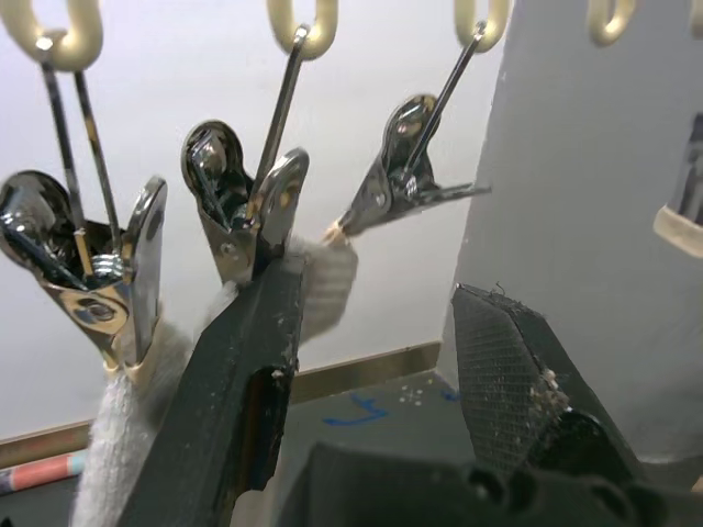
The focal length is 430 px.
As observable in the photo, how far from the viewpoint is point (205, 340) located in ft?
0.228

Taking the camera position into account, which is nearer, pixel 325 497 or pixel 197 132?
pixel 325 497

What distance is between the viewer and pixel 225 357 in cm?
6.6

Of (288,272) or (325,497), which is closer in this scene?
(325,497)

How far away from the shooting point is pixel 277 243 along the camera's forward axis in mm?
101

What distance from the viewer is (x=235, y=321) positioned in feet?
0.239

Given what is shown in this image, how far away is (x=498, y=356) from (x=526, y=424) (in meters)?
0.015

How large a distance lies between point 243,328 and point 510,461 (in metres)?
0.049

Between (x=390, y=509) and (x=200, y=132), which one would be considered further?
(x=200, y=132)

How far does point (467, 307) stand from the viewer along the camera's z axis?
0.321 ft

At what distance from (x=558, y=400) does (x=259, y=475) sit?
0.047m

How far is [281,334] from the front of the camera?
7.1 centimetres

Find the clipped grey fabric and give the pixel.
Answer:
(324,281)

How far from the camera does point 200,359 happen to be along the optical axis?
0.066m

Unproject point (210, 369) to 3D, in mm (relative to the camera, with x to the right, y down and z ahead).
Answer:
(-20, 16, 64)

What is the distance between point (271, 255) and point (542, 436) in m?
0.065

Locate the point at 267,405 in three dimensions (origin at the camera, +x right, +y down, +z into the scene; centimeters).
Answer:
(-1.2, 2.1, 6.5)

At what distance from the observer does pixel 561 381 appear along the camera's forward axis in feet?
0.218
